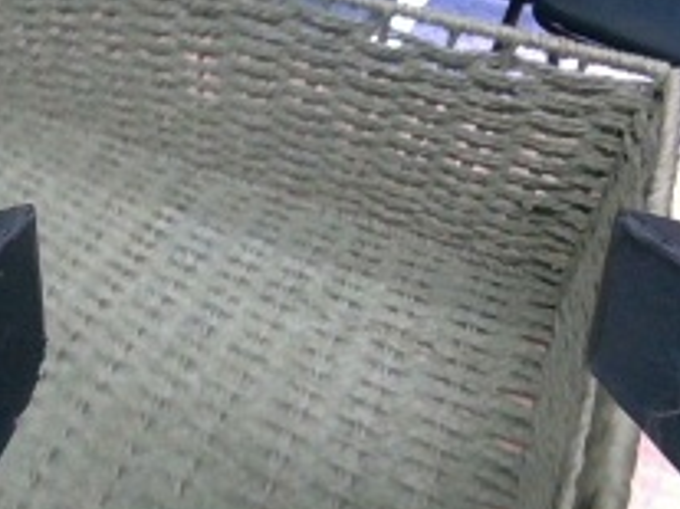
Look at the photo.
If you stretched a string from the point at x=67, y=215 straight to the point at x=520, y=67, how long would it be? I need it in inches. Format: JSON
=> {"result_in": 8.7}
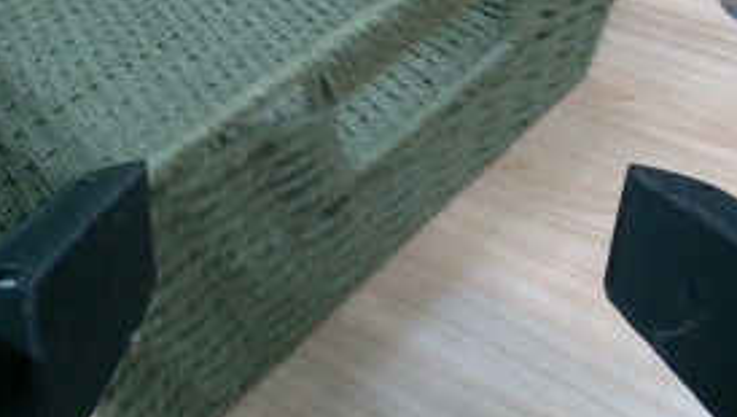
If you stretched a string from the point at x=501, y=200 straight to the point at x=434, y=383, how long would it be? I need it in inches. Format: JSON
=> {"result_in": 3.2}
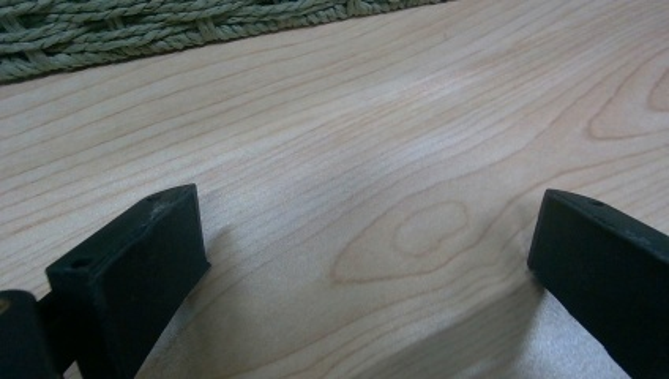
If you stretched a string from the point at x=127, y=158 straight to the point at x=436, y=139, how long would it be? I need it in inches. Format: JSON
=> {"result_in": 3.9}
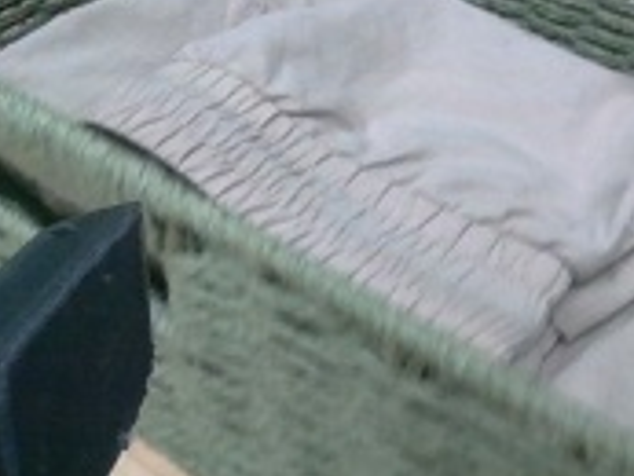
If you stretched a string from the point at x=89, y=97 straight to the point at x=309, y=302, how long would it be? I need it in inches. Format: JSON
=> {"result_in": 8.1}
